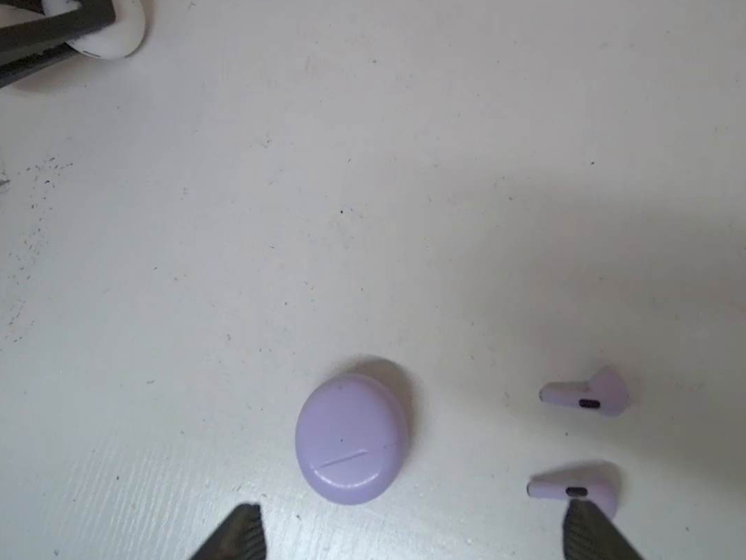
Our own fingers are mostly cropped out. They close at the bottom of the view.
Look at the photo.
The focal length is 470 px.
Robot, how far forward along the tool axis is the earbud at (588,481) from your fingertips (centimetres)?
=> Around 6.7 centimetres to go.
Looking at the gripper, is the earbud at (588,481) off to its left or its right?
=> Easy: right.
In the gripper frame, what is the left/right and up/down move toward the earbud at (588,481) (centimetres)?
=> You'd move 7.1 centimetres to the right and 6.8 centimetres down.
